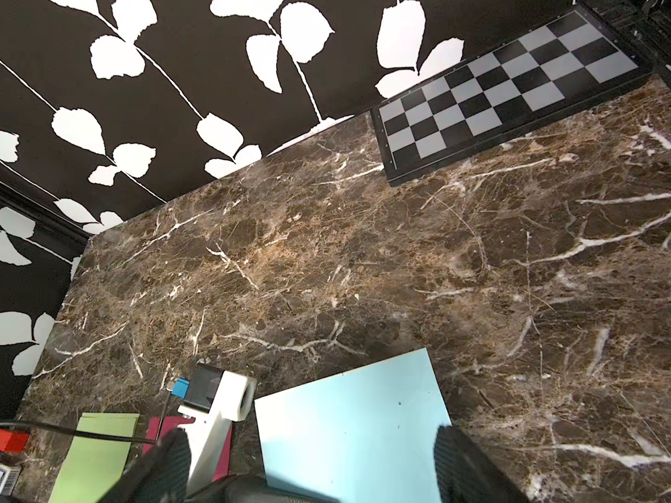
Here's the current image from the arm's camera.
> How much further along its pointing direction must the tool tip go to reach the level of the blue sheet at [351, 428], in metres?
0.095 metres from the fingertips.
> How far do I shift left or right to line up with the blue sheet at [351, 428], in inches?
Should be 1.2 inches to the right.
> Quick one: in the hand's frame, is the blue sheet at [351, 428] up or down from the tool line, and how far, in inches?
Move 4.8 inches down.
